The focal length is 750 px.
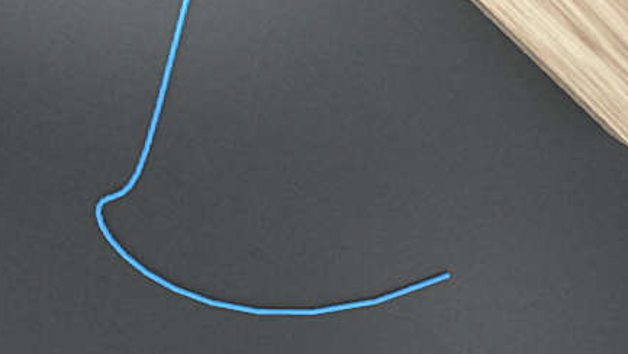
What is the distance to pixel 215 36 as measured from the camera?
1.288ft

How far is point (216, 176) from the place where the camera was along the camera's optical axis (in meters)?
0.42

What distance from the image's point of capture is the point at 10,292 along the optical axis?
438 mm

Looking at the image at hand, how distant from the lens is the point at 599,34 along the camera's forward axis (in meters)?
0.35

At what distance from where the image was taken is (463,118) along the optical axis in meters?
0.41

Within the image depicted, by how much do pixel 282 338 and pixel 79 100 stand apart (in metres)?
0.18

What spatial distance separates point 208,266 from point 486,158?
170 mm

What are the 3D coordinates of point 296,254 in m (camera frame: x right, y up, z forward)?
(-0.010, -0.045, 0.431)

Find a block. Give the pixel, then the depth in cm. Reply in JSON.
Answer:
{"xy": [575, 16], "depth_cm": 34.7}

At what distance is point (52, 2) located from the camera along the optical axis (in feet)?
1.27

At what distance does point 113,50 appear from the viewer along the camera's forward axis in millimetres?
395

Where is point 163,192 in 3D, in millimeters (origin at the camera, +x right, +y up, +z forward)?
(-84, -8, 419)

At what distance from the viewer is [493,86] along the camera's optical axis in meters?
0.40
